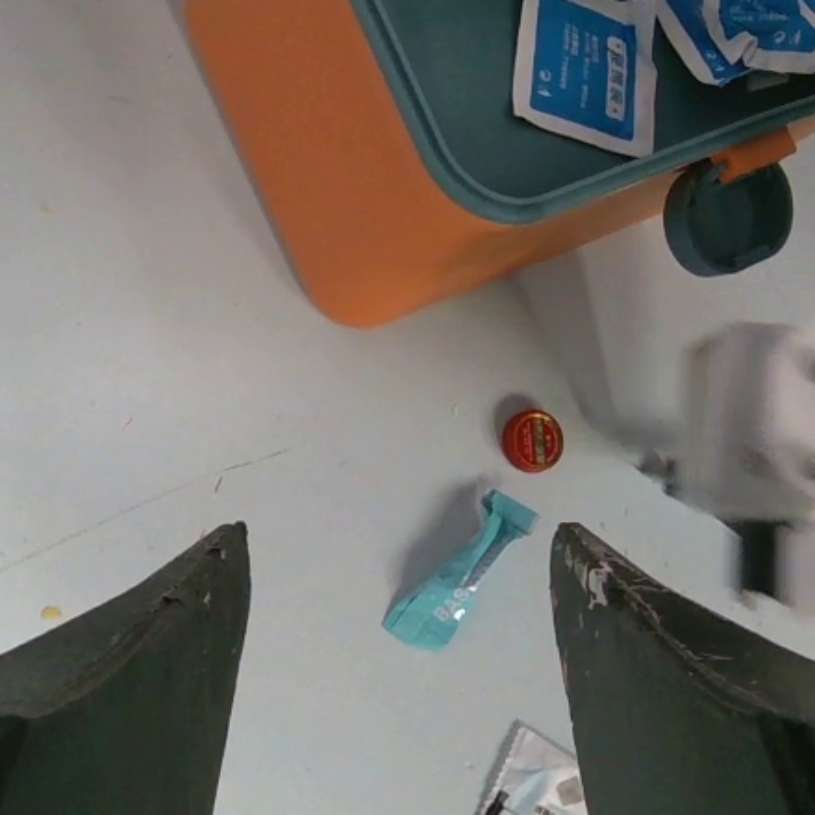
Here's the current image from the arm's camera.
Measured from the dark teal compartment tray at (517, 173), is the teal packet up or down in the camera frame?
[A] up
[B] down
[B]
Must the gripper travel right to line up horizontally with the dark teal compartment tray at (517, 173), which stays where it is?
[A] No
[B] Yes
[B]
